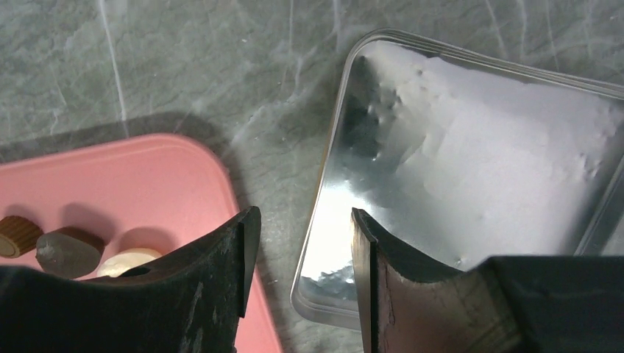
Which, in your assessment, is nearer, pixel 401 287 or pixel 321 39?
pixel 401 287

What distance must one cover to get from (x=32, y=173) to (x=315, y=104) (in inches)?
6.61

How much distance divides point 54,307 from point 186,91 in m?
0.153

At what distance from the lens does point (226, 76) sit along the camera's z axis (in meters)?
0.171

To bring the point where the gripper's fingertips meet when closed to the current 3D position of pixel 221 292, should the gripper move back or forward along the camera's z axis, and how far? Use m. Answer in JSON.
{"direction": "back", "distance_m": 0.059}

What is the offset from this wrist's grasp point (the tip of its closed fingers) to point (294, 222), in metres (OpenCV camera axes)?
(-0.009, 0.011, 0.052)

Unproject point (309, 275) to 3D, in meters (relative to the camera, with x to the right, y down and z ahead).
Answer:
(-0.006, 0.067, 0.212)

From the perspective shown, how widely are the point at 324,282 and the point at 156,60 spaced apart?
0.168 metres

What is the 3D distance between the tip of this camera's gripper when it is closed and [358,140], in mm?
60

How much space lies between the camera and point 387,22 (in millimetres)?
163

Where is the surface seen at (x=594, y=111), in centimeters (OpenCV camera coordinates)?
(15.9, -3.7, 18.2)

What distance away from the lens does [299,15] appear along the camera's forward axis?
0.161 metres

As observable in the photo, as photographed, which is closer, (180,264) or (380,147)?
(180,264)

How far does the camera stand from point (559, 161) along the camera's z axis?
192 millimetres

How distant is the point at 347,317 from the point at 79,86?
8.65 inches

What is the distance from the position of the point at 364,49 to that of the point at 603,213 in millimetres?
189

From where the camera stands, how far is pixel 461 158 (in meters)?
0.190

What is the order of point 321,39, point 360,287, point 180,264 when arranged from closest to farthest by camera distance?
1. point 180,264
2. point 360,287
3. point 321,39

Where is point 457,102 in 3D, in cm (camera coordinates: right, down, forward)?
(7.8, -4.1, 17.8)

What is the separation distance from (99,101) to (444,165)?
0.199 m

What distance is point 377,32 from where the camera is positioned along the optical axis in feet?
0.541

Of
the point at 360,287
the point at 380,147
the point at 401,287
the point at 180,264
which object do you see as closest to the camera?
the point at 401,287

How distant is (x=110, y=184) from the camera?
18.6cm

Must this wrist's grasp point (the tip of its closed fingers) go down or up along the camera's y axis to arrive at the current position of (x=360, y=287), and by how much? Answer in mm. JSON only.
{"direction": "down", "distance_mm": 20}

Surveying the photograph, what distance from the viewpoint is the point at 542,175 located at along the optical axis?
0.195 metres

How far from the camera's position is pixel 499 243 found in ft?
0.692
